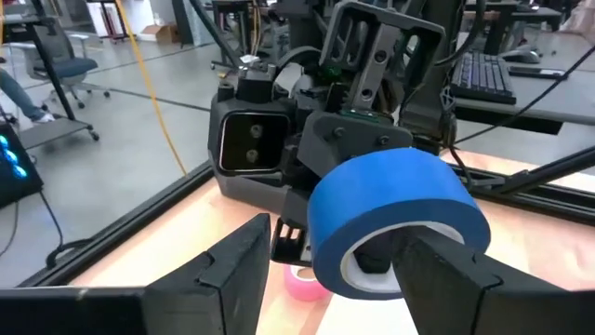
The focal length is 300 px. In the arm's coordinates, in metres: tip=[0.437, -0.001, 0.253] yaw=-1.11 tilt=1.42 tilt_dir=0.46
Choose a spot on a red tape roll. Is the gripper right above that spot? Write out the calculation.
Red tape roll: at (307, 289)
Going straight down, the gripper lands at: (327, 223)
Error right in the image ≈ 0.002 m
Error up in the image ≈ 0.160 m (measured parallel to the ground, though from here the point appears below the landing spot)
Image right, in the arm's axes = (cos(yaw), sin(yaw)) = (cos(-1.11), sin(-1.11)) = (0.445, -0.896)
Image up, in the arm's axes = (-sin(yaw), cos(yaw)) = (0.896, 0.445)
Move = error right · image right + error up · image up = 0.002 · (0.445, -0.896) + 0.160 · (0.896, 0.445) = (0.144, 0.069) m
New position = tip + move = (0.437, -0.001) + (0.144, 0.069) = (0.581, 0.068) m
Distance to move = √(0.144² + 0.069²) = 0.160 m
Lined up (within 0.02 m)? 0.160 ≥ 0.02, so no
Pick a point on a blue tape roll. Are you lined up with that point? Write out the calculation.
Blue tape roll: at (393, 189)
Going straight down, the gripper lands at: (327, 223)
Error right in the image ≈ 0.018 m
Error up in the image ≈ -0.010 m (measured parallel to the ground, though from here the point appears above the landing spot)
Image right, in the arm's axes = (cos(yaw), sin(yaw)) = (cos(-1.11), sin(-1.11)) = (0.445, -0.896)
Image up, in the arm's axes = (-sin(yaw), cos(yaw)) = (0.896, 0.445)
Move = error right · image right + error up · image up = 0.018 · (0.445, -0.896) + (-0.010) · (0.896, 0.445) = (-0.001, -0.021) m
New position = tip + move = (0.437, -0.001) + (-0.001, -0.021) = (0.436, -0.022) m
Distance to move = √((-0.001)² + (-0.021)²) = 0.021 m
Lined up (within 0.02 m)? 0.021 ≥ 0.02, so no
